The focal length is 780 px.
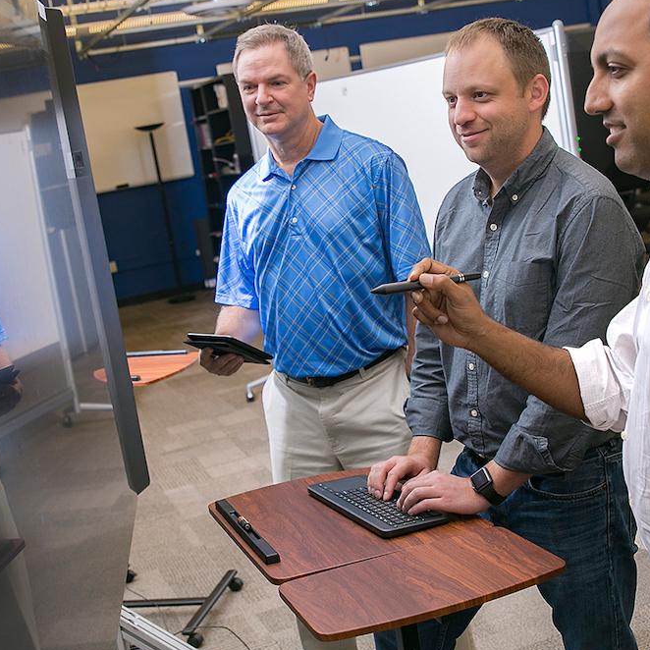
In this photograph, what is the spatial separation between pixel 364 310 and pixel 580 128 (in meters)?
3.02

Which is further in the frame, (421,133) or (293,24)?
(293,24)

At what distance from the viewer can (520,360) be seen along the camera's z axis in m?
1.20

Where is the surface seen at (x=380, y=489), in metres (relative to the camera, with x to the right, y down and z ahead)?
(0.10, 0.29, 1.38)

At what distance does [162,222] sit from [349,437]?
8.68 metres

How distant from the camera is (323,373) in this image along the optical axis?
1.96 metres

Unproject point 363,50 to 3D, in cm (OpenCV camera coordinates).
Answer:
(53, -372, 1042)

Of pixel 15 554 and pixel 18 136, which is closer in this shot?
pixel 15 554

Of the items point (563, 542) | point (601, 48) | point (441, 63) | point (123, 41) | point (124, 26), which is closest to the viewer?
point (601, 48)

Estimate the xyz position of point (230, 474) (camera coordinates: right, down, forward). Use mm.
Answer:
(-471, 744, 3893)

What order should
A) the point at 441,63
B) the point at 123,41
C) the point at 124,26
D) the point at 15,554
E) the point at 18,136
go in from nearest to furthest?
the point at 15,554
the point at 18,136
the point at 441,63
the point at 124,26
the point at 123,41

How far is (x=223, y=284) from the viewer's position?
2.19m

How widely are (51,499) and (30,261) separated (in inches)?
8.2

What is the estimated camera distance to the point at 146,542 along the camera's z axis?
331cm

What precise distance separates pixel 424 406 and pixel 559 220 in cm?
49

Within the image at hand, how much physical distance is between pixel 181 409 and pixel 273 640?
2.89m

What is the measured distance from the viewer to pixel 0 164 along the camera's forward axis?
25.0 inches

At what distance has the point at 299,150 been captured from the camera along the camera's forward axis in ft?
6.67

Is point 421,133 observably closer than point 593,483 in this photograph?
No

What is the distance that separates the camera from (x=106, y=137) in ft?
31.5

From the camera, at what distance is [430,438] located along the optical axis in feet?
5.09

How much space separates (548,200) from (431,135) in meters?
2.99

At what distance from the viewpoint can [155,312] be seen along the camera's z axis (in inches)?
361
